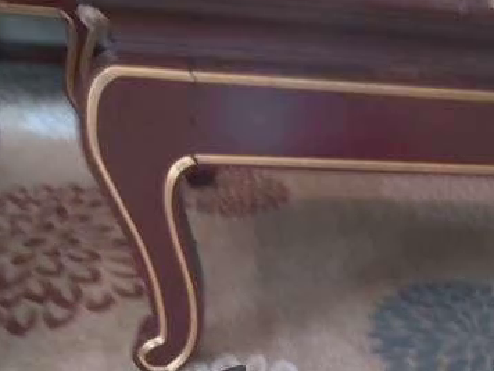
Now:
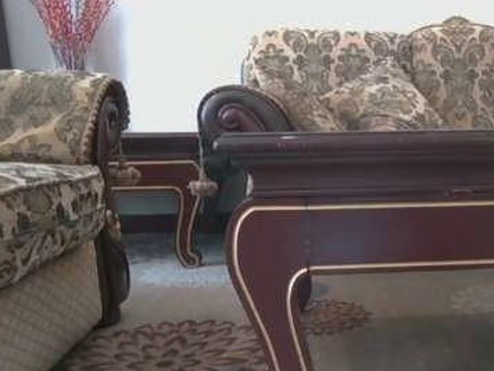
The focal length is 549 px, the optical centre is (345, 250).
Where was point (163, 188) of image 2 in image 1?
[44, 9]
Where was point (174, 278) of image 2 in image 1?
[63, 127]
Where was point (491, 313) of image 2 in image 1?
[422, 201]
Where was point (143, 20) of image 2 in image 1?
out of view
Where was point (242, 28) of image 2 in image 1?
out of view
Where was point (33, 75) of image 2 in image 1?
out of view
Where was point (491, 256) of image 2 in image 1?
[432, 161]
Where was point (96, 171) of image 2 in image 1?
out of view
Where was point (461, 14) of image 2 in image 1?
out of view
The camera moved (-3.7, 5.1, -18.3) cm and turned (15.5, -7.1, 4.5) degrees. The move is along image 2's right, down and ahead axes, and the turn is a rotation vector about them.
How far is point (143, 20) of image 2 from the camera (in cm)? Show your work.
Same point in image 1: out of view, so can't triangulate
Estimated depth: about 263.5 cm
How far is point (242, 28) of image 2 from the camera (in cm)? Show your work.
Same point in image 1: out of view, so can't triangulate
Estimated depth: about 268.4 cm
